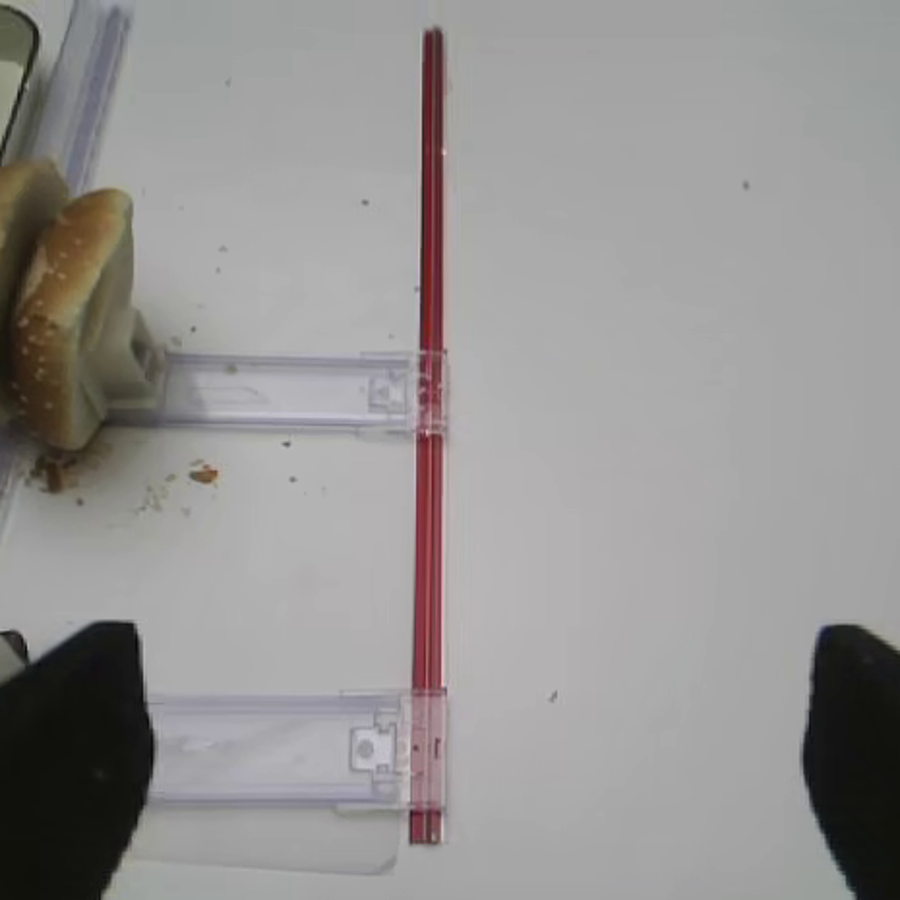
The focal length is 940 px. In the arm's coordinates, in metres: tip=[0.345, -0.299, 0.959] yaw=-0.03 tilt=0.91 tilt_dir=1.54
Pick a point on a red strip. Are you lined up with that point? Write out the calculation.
Red strip: at (428, 508)
Spot straight below the gripper: (463, 875)
Gap right in the image ≈ -0.015 m
Gap up in the image ≈ 0.128 m
Image right, in the arm's axes = (cos(yaw), sin(yaw)) = (cos(-0.03), sin(-0.03)) = (1.000, -0.030)
Image up, in the arm's axes = (-sin(yaw), cos(yaw)) = (0.030, 1.000)
Move = gap right × image right + gap up × image up = -0.015 × (1.000, -0.030) + 0.128 × (0.030, 1.000) = (-0.011, 0.128) m
Goal = tip + move = (0.345, -0.299) + (-0.011, 0.128) = (0.334, -0.171) m
Distance to move = √((-0.011)² + 0.128²) = 0.128 m
Lined up (within 0.02 m)? 0.128 ≥ 0.02, so no
